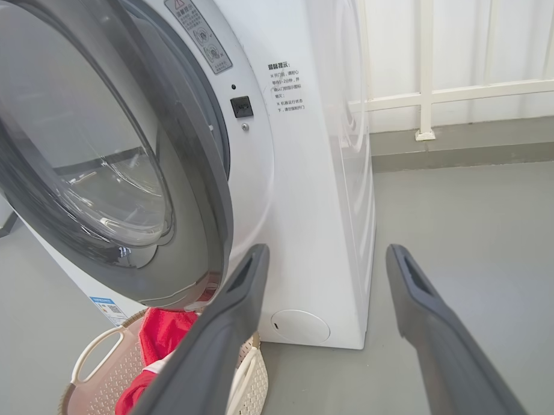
The distance between the lens and the surface at (398, 151) is thirty-six inches.
Straight-line distance, the surface at (79, 318) to the surface at (485, 145): forty-eight inches.
Measured from the camera, the surface at (79, 318) is thirty-one inches away.
The surface at (243, 146) appears at a camera distance of fourteen inches.
Comparing the surface at (485, 145) with the surface at (225, 32), the nearer to the camera is the surface at (225, 32).
Going straight from the surface at (225, 32) to the surface at (541, 95) covers forty-three inches.
